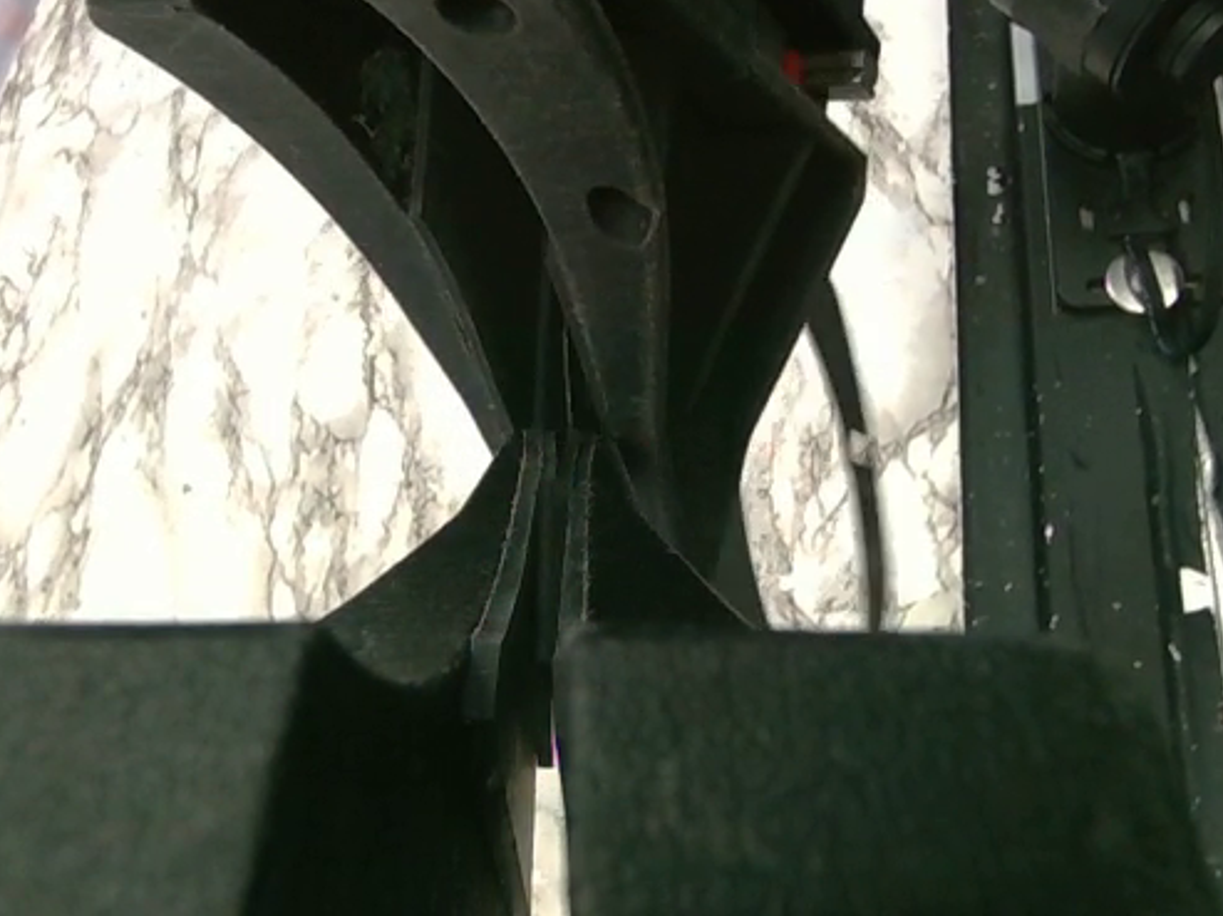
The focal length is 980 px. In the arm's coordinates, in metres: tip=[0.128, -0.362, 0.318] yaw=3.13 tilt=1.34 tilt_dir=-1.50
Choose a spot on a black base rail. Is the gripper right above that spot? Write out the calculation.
Black base rail: at (1097, 547)
Spot straight below the gripper: (832, 674)
Gap right in the picture ≈ 0.111 m
Gap up in the picture ≈ 0.044 m
Picture right, in the arm's axes = (cos(yaw), sin(yaw)) = (cos(3.13), sin(3.13)) = (-1.000, 0.012)
Picture up, in the arm's axes = (-sin(yaw), cos(yaw)) = (-0.012, -1.000)
Move = gap right × picture right + gap up × picture up = 0.111 × (-1.000, 0.012) + 0.044 × (-0.012, -1.000) = (-0.112, -0.043) m
New position = tip + move = (0.128, -0.362) + (-0.112, -0.043) = (0.016, -0.405) m
Distance to move = √((-0.112)² + (-0.043)²) = 0.120 m
Lined up (within 0.02 m)? 0.120 ≥ 0.02, so no
